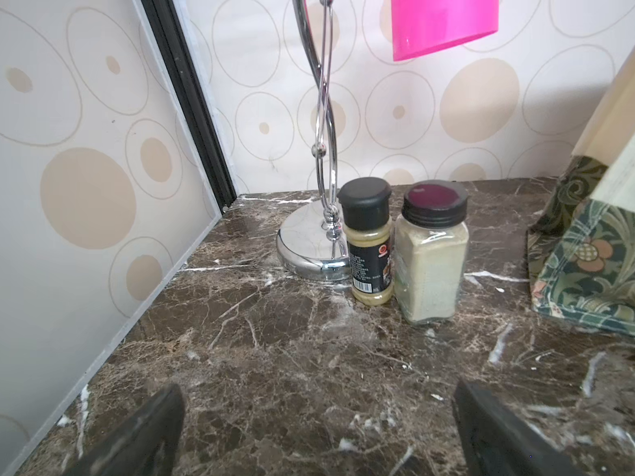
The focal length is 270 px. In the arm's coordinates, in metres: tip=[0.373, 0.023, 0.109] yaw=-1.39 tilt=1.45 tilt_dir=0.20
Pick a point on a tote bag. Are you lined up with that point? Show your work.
Tote bag: at (628, 253)
Where the gripper would land if it went straight down: below the image
Error right in the image ≈ 0.204 m
Error up in the image ≈ 0.096 m
Image right, in the arm's axes = (cos(yaw), sin(yaw)) = (cos(-1.39), sin(-1.39)) = (0.180, -0.984)
Image up, in the arm's axes = (-sin(yaw), cos(yaw)) = (0.984, 0.180)
Move = error right × image right + error up × image up = 0.204 × (0.180, -0.984) + 0.096 × (0.984, 0.180) = (0.131, -0.183) m
New position = tip + move = (0.373, 0.023) + (0.131, -0.183) = (0.504, -0.160) m
Length of the move = √(0.131² + (-0.183)²) = 0.225 m
Lined up (within 0.02 m)? 0.225 ≥ 0.02, so no
